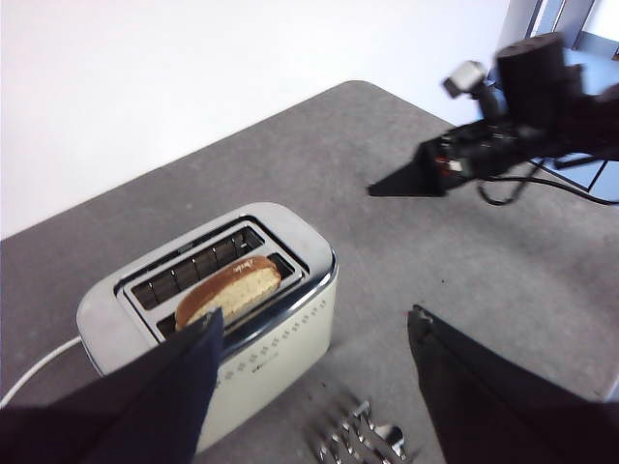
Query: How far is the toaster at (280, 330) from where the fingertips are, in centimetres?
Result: 30.7 centimetres.
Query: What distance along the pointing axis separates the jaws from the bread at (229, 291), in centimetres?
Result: 23.5 centimetres.
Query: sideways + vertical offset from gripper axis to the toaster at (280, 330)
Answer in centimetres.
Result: Move the gripper 3.5 centimetres left and 16.8 centimetres down.
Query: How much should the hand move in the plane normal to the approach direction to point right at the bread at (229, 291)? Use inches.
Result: To line the gripper up with the bread at (229, 291) in its own frame, it should move 3.1 inches left and 4.6 inches down.
